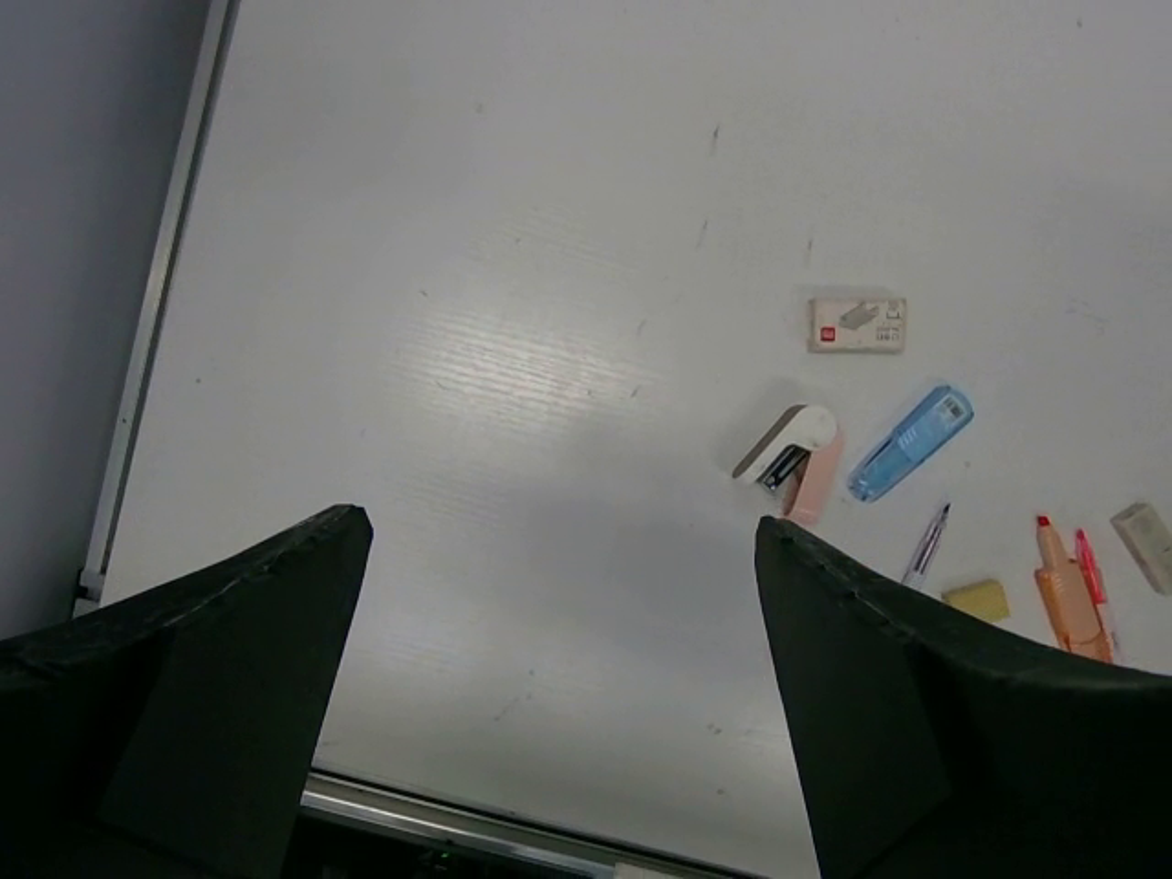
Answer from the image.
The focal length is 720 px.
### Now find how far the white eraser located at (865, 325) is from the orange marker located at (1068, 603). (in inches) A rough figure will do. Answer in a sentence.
The orange marker located at (1068, 603) and the white eraser located at (865, 325) sit about 8 inches from each other.

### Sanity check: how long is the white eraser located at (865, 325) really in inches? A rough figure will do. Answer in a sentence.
Based on the photo, the length of the white eraser located at (865, 325) is estimated at 2 inches.

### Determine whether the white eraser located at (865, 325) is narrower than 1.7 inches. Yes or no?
Yes.

